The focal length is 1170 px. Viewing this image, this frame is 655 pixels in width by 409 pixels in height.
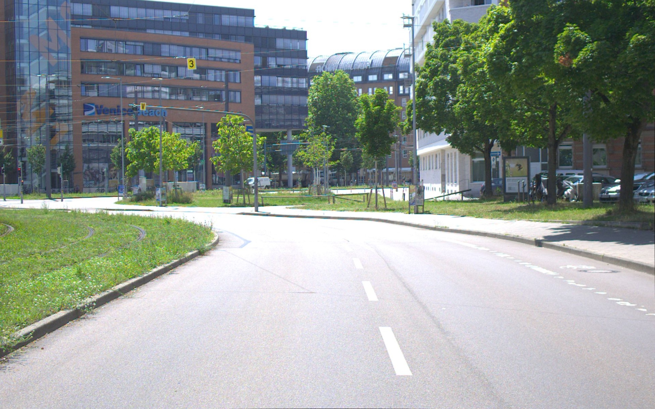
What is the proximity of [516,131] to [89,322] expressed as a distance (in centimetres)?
4258

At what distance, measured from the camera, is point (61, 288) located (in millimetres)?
15497

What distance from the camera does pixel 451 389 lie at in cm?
891

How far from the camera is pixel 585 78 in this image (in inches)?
1292

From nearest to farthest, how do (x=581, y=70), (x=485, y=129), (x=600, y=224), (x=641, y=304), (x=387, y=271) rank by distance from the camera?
(x=641, y=304), (x=387, y=271), (x=581, y=70), (x=600, y=224), (x=485, y=129)

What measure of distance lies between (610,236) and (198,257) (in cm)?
1304

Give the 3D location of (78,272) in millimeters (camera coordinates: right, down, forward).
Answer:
(-3800, 1105, 18004)

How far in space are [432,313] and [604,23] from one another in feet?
61.1

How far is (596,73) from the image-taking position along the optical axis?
30.2 metres

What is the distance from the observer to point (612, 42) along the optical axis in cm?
2948

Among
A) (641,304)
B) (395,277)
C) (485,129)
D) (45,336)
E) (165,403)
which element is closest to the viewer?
(165,403)

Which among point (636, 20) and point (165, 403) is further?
point (636, 20)

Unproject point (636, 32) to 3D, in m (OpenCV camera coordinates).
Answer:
(7.68, -4.12, 28.88)

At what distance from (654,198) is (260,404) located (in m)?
37.2

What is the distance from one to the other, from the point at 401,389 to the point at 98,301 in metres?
6.19

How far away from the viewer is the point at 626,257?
2363cm

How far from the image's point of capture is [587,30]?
29435 mm

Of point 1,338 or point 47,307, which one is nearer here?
point 1,338

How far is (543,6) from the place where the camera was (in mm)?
32128

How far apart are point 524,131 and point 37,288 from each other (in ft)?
135

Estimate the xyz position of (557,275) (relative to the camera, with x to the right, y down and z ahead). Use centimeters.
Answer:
(408, 131, 2047)

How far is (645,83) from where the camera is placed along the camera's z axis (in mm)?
28031

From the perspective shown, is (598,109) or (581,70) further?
(598,109)
